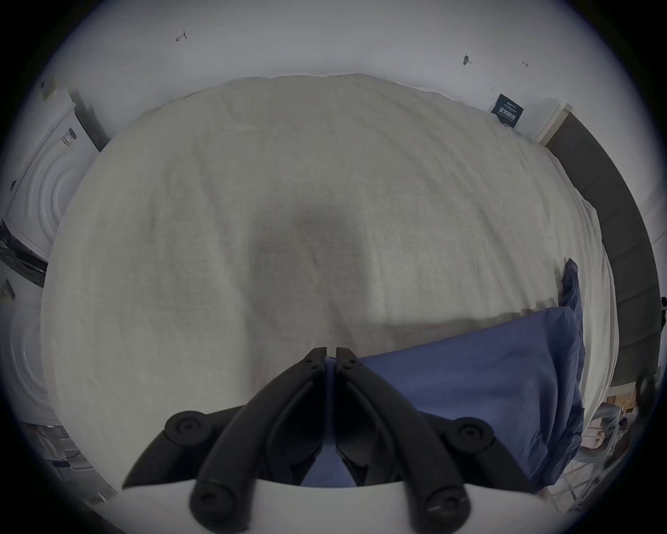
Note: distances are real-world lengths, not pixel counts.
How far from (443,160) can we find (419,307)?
0.798 feet

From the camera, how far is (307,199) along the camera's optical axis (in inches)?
7.97

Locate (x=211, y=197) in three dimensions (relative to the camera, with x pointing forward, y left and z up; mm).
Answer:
(198, 147, 85)

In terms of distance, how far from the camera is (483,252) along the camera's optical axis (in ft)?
0.641

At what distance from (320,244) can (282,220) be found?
4.8 cm

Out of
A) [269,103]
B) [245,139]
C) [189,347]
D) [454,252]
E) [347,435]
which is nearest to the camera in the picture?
[347,435]

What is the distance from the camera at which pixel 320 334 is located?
0.513ft

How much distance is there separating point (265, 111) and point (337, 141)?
0.177 metres

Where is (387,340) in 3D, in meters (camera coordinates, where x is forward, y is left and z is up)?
(0.158, -0.046, -0.062)

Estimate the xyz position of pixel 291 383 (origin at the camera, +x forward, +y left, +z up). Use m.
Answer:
(0.074, 0.018, -0.049)

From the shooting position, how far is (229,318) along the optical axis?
0.155m

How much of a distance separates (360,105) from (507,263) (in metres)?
0.376

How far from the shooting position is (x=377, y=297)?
0.558 feet

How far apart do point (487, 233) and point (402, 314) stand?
0.172m

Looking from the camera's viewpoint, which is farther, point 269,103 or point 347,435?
point 269,103

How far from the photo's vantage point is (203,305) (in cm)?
15.7

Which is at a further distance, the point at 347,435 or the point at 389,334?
the point at 389,334

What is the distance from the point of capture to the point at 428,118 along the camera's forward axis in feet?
1.017

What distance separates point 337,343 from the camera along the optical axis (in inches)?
6.09

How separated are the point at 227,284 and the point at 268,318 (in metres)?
0.051

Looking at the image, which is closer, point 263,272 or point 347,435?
point 347,435

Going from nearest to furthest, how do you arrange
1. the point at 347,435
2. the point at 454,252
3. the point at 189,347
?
the point at 347,435 → the point at 189,347 → the point at 454,252

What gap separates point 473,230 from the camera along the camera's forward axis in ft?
0.674
